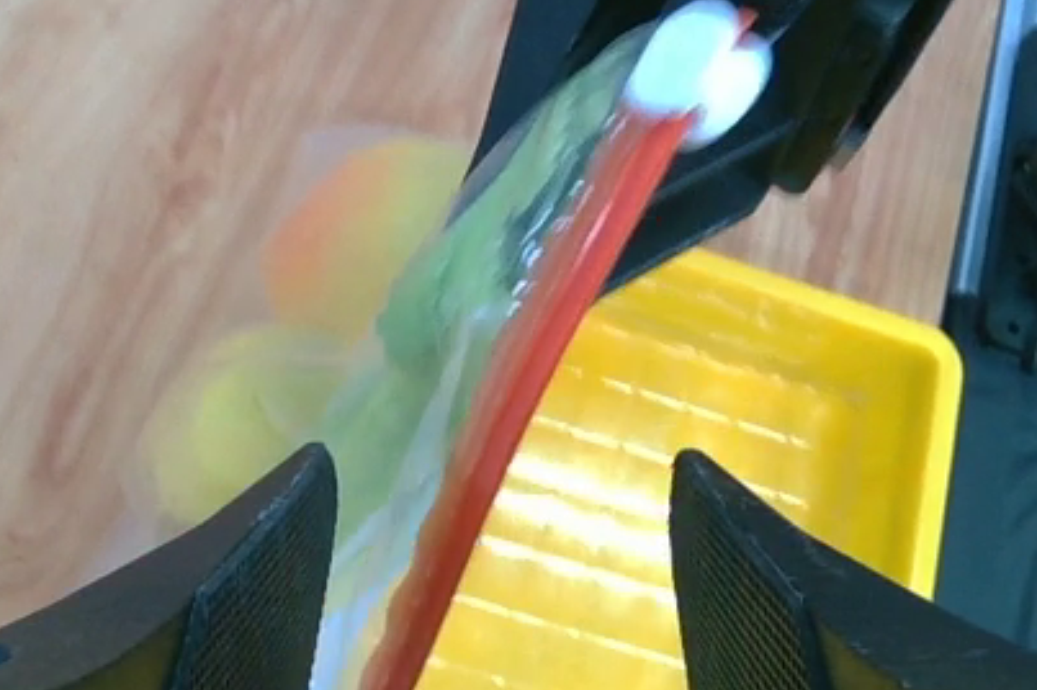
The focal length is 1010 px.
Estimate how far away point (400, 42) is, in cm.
49.8
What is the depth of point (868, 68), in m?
0.172
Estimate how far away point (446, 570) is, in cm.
12.8
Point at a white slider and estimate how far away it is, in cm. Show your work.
Location: (706, 68)
Opposite edges: (662, 118), (745, 16)
Size in pixels = √((745 - 662)² + (118 - 16)²) = 132 px
True size ≈ 1.6 cm
Distance from the camera = focal length · true size / size in pixels = 1010 · 1.6 / 132 = 12.2 cm
